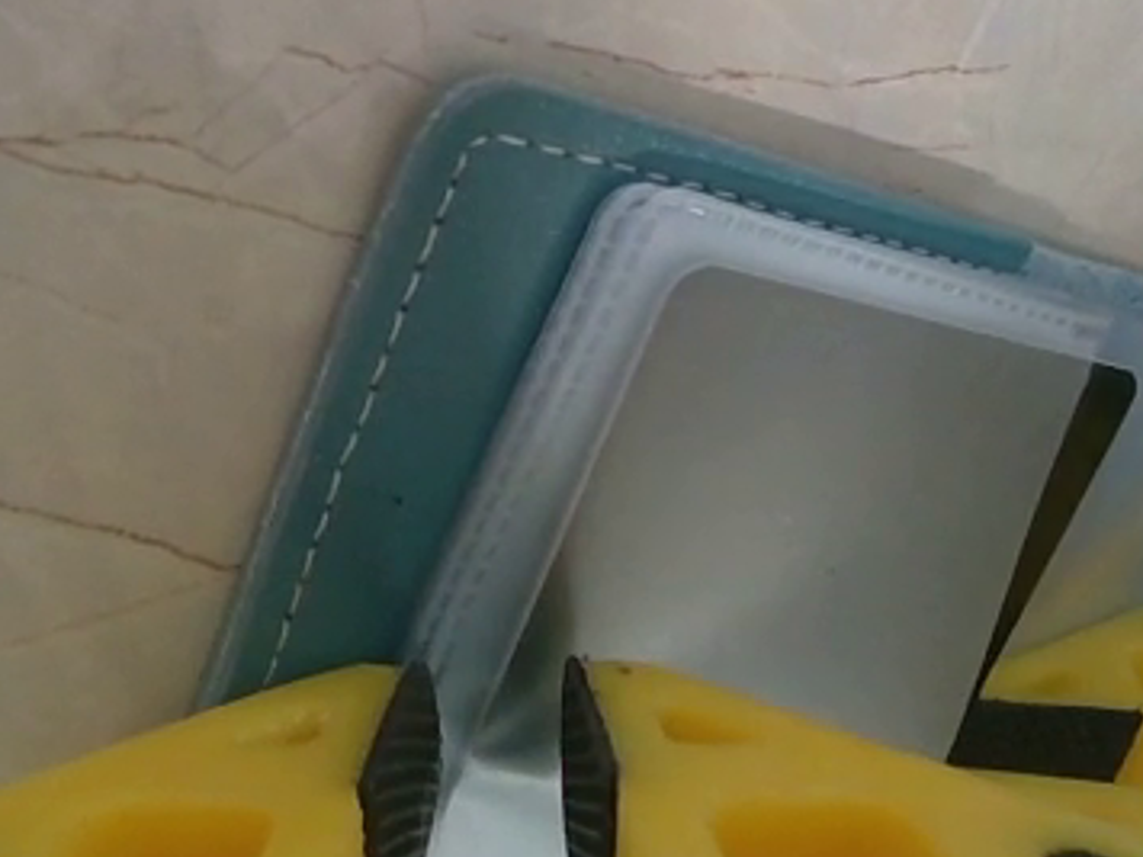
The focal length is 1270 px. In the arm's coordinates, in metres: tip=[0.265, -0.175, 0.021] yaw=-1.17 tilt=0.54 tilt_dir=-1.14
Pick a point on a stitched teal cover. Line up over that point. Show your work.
Stitched teal cover: pixel (508, 171)
Going straight down, the gripper lands at: (484, 718)
Offset right in the image ≈ 0.004 m
Offset up in the image ≈ 0.043 m
Image right, in the arm's axes = (cos(yaw), sin(yaw)) = (cos(-1.17), sin(-1.17)) = (0.390, -0.921)
Image up, in the arm's axes = (-sin(yaw), cos(yaw)) = (0.921, 0.390)
Move = offset right × image right + offset up × image up = 0.004 × (0.390, -0.921) + 0.043 × (0.921, 0.390) = (0.041, 0.013) m
Target = tip + move = (0.265, -0.175) + (0.041, 0.013) = (0.306, -0.162) m
Distance to move = √(0.041² + 0.013²) = 0.043 m
Already lined up (within 0.02 m)? 0.043 ≥ 0.02, so no
